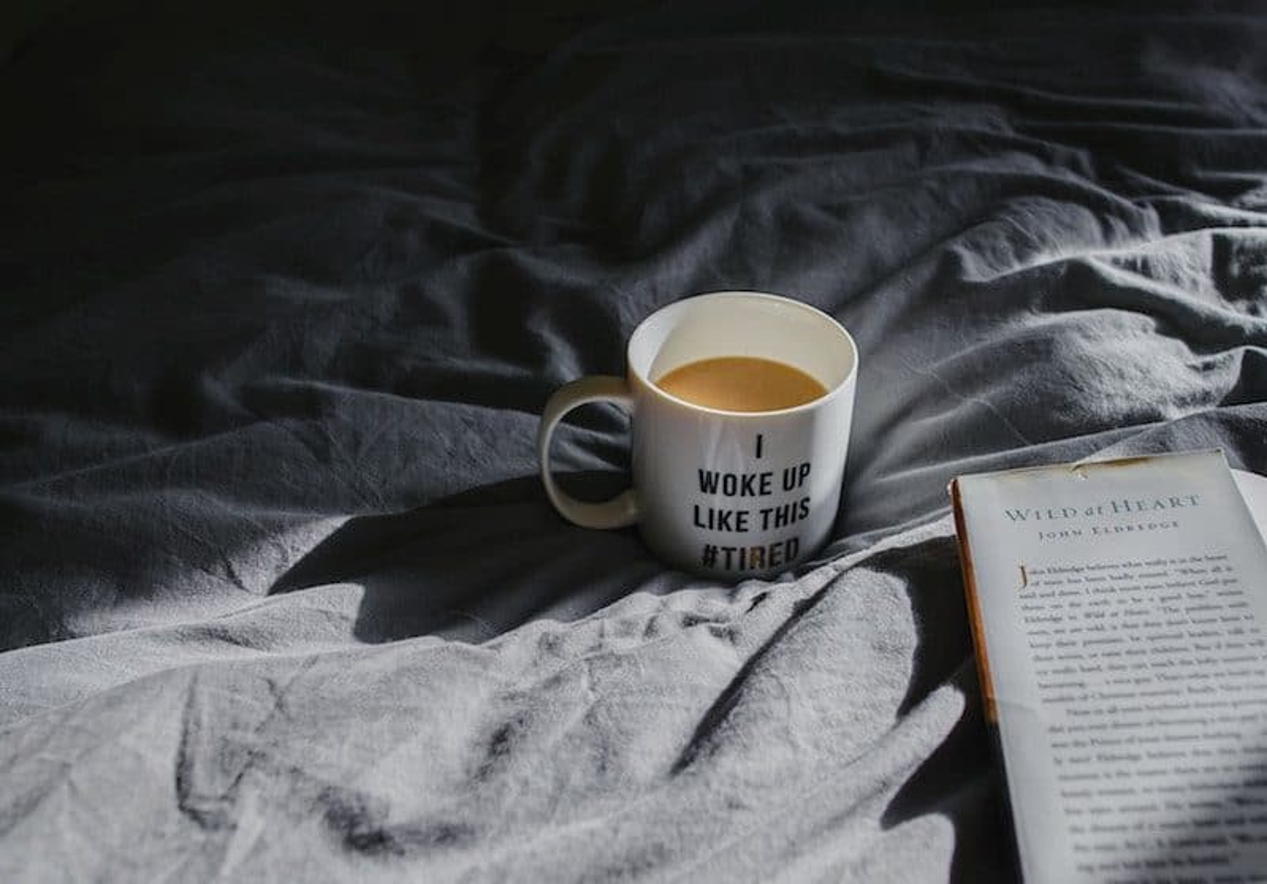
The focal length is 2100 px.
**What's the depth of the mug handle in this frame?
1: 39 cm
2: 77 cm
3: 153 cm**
2

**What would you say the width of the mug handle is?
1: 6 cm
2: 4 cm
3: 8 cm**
2

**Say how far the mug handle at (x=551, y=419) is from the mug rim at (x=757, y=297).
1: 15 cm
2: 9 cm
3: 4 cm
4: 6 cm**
2

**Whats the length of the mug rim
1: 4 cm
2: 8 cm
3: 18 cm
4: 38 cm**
2

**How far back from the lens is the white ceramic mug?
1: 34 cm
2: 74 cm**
2

